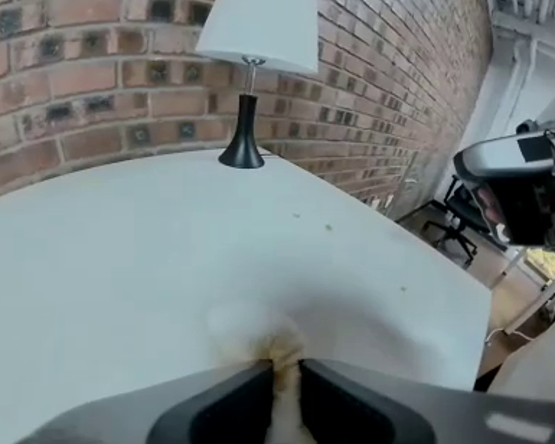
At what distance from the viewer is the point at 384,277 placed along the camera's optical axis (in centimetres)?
23.0

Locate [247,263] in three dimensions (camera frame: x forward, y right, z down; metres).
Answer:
(0.216, -0.031, 0.041)

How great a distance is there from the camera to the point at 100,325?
130mm

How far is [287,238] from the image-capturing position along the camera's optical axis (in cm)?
26.2

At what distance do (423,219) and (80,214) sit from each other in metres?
2.824

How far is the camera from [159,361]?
0.397 feet

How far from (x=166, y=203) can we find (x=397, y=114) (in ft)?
3.753

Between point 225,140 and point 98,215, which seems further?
point 225,140

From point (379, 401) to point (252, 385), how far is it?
0.173 feet

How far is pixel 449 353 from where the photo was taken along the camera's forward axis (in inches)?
5.98

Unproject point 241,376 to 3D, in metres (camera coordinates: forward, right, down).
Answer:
(0.080, -0.016, 0.067)

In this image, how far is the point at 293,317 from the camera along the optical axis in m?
0.170

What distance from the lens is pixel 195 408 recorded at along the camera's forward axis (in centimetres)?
5.3

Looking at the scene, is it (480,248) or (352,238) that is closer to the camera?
(352,238)

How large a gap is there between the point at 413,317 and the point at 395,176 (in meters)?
1.424

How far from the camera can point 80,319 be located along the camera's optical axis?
12.9 centimetres
